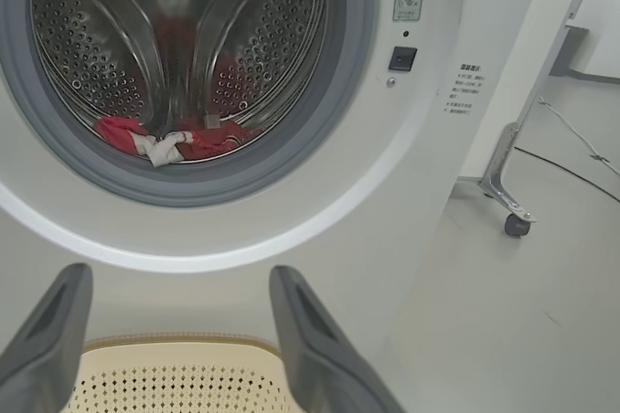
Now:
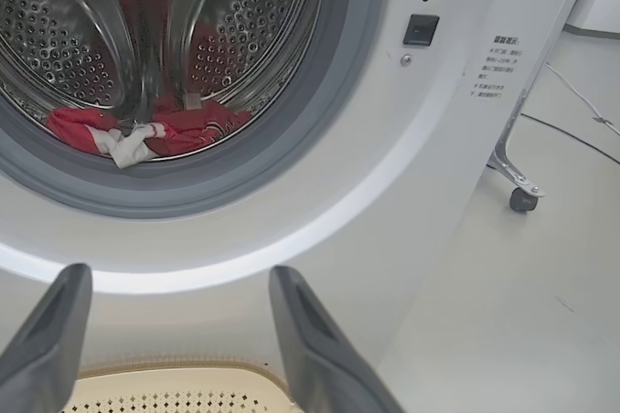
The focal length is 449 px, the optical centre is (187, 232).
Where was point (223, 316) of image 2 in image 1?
[235, 299]
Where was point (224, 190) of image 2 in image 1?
[241, 185]
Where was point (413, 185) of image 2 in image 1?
[398, 186]
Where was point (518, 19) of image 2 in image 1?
[480, 51]
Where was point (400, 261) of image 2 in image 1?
[389, 255]
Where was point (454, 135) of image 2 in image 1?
[431, 145]
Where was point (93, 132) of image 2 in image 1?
[134, 137]
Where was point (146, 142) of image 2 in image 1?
[177, 146]
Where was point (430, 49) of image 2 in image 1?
[410, 74]
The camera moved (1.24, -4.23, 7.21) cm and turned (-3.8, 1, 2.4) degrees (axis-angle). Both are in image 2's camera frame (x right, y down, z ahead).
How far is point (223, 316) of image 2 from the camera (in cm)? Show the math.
Match in image 1: (235, 299)
Lens distortion: small
Corrected for the turn = (235, 299) rotated by (3.8, -1, -2.4) degrees = (229, 267)
Disparity in y = 267 − 316 = -49 px
Pixels from centre = 267 − 232 = 35 px
Depth = (focal length × move down − pixels from centre × move ahead) ÷ disparity = (449 × (-4.23) − 35 × 7.21) ÷ (-49) = (-1899.27 − 252.35) ÷ (-49) = -2151.62 ÷ (-49) = 43.9 cm
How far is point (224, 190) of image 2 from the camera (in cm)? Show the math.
Match in image 1: (241, 185)
Lens distortion: small
Corrected for the turn = (241, 185) rotated by (3.8, -1, -2.4) degrees = (231, 153)
Disparity in y = 153 − 190 = -37 px
Pixels from centre = 153 − 232 = -79 px
Depth = (focal length × move down − pixels from centre × move ahead) ÷ disparity = (449 × (-4.23) − (-79) × 7.21) ÷ (-37) = (-1899.27 − (-569.59)) ÷ (-37) = -1329.68 ÷ (-37) = 35.9 cm
